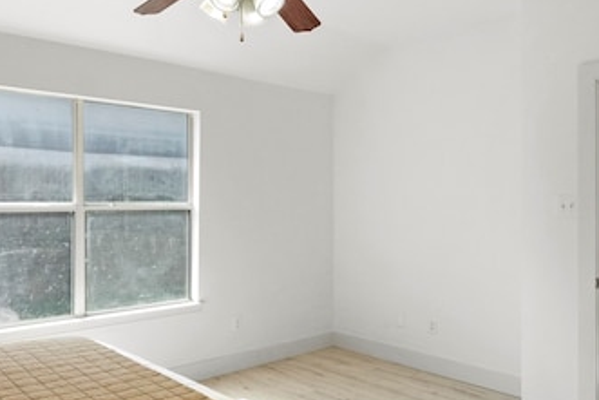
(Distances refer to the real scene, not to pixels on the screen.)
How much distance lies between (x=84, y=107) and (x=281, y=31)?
1.57 meters

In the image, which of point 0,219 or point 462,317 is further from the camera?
point 462,317

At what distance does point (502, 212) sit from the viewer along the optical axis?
13.5 feet

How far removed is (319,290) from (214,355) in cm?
128

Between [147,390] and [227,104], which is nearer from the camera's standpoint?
[147,390]

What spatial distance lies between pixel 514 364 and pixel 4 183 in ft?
12.3

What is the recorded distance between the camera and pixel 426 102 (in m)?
4.57

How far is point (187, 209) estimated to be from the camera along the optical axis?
4.33 metres

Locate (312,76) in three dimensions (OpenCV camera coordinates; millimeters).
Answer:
(102, -1093, 4898)

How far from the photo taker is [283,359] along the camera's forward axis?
4786 mm

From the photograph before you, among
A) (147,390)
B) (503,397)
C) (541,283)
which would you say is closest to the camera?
(147,390)

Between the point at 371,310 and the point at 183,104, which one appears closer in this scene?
the point at 183,104

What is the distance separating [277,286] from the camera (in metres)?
4.82

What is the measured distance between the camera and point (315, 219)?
519cm

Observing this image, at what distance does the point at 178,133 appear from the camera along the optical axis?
431 cm

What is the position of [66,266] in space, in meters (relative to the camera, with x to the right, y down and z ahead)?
(-1.62, 0.47, 3.70)

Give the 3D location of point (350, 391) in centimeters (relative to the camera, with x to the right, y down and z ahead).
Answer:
(36, 140, 400)

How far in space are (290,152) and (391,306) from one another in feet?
5.33

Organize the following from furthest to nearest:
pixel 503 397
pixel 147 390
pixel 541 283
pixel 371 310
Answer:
pixel 371 310
pixel 503 397
pixel 541 283
pixel 147 390

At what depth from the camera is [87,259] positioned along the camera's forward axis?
12.4ft

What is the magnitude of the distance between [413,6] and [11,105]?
279 centimetres

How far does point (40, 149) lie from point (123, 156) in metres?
0.60

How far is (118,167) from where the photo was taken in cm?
398
